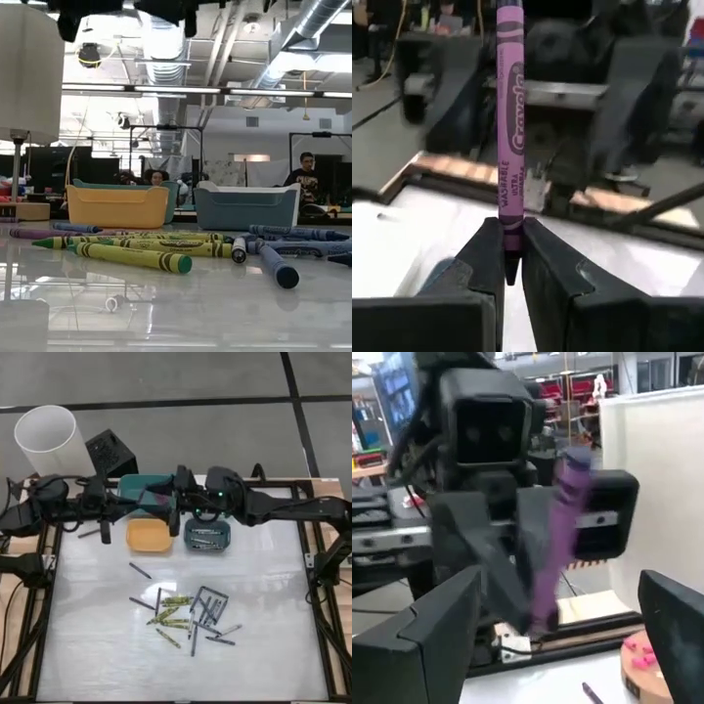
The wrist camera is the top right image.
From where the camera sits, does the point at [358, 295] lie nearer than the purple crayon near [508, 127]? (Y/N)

N

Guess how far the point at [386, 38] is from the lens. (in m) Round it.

3.83 m

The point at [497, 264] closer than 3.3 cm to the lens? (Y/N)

N

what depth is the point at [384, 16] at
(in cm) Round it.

371 cm

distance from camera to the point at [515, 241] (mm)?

99 mm

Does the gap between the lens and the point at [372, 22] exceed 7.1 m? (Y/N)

N

